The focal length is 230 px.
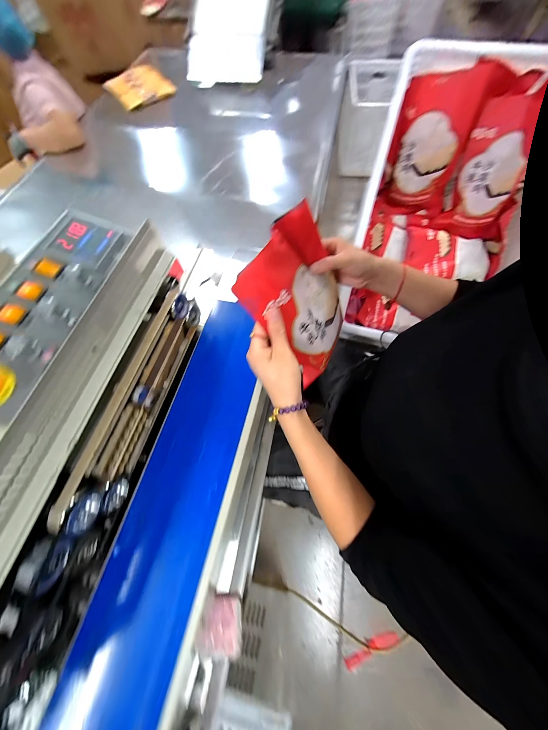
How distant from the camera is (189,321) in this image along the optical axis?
0.46 meters

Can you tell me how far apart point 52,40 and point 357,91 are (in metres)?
2.03

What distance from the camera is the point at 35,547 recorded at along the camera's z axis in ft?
0.87

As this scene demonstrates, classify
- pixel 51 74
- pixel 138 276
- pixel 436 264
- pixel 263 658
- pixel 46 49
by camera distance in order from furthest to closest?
pixel 46 49 > pixel 51 74 > pixel 263 658 > pixel 436 264 > pixel 138 276

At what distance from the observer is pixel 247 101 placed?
4.191 feet

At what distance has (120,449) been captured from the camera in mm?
340

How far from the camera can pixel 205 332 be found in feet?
1.51

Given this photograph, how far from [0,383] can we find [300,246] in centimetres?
39.5

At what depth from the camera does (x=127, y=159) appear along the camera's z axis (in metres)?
1.19

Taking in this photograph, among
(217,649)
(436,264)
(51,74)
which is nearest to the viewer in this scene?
(217,649)

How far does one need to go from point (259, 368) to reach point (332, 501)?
0.626 ft

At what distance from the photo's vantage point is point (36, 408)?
10.11 inches

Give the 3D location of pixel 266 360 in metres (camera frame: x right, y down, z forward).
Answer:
(-0.010, -0.005, 0.296)

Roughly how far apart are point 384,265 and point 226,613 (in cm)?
64.3

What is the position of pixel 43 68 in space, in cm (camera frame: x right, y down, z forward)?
(-91.4, -117.6, 91.8)

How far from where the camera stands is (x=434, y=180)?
25.42 inches

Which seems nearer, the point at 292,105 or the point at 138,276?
the point at 138,276

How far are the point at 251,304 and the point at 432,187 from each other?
2.437ft

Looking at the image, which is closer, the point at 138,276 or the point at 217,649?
the point at 138,276

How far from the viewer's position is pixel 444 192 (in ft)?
2.20

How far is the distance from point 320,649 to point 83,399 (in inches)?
43.06

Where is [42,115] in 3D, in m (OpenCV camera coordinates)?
(-0.993, -1.069, 0.993)
